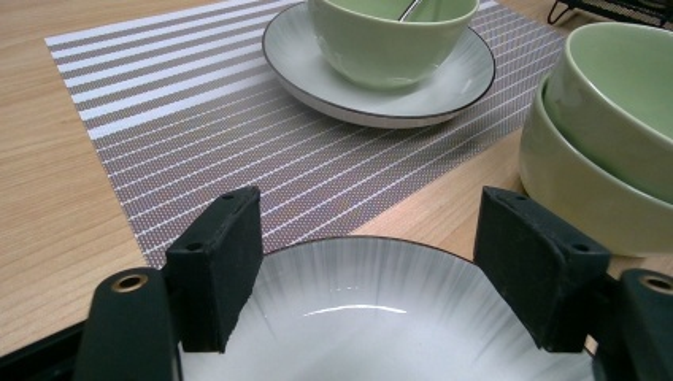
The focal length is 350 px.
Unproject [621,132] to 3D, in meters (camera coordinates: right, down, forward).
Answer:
(0.115, -0.024, 0.139)

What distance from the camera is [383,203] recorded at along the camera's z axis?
21.0 cm

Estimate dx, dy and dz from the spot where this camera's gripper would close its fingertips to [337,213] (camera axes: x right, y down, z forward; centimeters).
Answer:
(-1.0, 0.6, 8.9)

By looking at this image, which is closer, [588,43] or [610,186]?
[610,186]

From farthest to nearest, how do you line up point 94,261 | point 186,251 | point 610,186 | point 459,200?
point 459,200 > point 94,261 > point 610,186 > point 186,251

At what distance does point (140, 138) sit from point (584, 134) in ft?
0.831

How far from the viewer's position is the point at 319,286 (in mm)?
149

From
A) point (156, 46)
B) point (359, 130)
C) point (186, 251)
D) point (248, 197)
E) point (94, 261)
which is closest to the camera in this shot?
point (186, 251)

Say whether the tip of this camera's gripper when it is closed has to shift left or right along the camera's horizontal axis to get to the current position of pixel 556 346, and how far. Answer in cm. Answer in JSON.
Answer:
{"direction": "right", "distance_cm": 3.6}

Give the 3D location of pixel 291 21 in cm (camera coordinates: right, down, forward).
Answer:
(-3.9, -14.4, 29.1)

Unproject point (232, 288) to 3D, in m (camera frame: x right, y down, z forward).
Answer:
(-0.024, 0.022, 0.078)

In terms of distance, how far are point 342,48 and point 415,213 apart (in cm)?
12.0

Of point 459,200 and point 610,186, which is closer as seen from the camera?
point 610,186

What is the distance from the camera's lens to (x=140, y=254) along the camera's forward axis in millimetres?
177

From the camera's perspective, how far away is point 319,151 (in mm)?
233

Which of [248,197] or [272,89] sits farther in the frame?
[272,89]

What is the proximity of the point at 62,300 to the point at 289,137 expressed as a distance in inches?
6.02

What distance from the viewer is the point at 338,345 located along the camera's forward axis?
0.149 m

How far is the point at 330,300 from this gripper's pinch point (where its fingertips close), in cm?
5.6

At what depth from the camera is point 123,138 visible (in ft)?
0.744

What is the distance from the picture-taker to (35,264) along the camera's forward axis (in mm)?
169

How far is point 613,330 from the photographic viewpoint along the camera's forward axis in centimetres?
6.3

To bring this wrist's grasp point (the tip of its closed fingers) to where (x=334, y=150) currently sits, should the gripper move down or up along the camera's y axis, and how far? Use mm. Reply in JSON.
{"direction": "up", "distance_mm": 36}

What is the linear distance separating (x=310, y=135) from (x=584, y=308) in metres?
0.197

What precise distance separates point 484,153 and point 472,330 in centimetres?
14.2

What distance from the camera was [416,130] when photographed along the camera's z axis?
0.254m

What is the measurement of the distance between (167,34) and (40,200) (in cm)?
19.3
